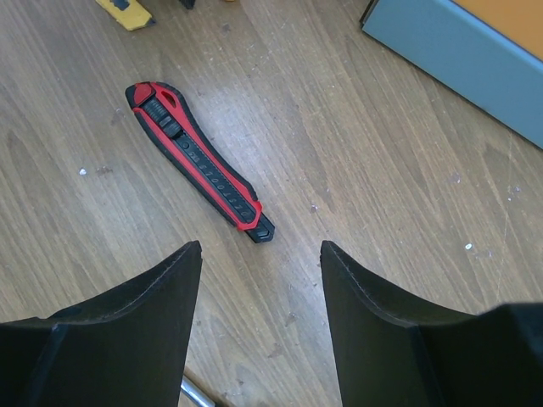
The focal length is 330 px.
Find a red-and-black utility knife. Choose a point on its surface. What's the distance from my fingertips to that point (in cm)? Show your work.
Where the fingertips would meet: pixel (260, 249), depth ≈ 14.9 cm
Red-and-black utility knife: pixel (159, 106), depth ≈ 25.4 cm
Ahead = object depth - fingertip depth = 25.4 - 14.9 = 10.5 cm
Right of the fingertips ≈ -8.2 cm
Down from the fingertips ≈ -9.5 cm
Straight-line distance = √(ahead² + right² + down²) = √(10.5² + (-8.2)² + (-9.5)²) = 16.4 cm
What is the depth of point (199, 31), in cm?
27.7
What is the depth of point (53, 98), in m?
0.266
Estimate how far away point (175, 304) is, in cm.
10.8
